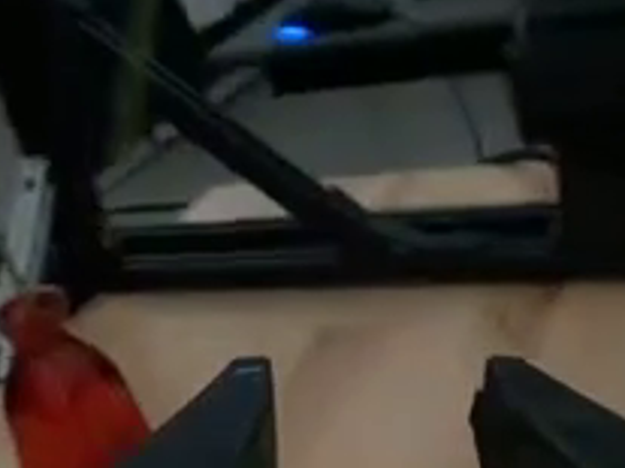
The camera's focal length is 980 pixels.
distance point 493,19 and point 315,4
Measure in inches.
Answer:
8.2
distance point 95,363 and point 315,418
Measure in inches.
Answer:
4.6
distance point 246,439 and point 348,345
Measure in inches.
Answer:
19.0
